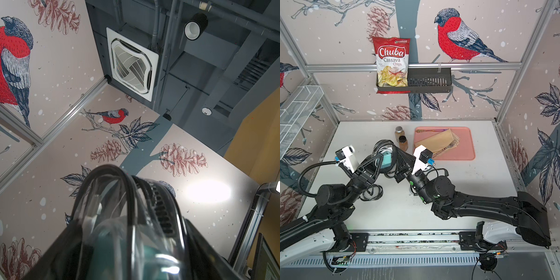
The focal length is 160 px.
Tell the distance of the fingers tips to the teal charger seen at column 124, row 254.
about 0.9 in

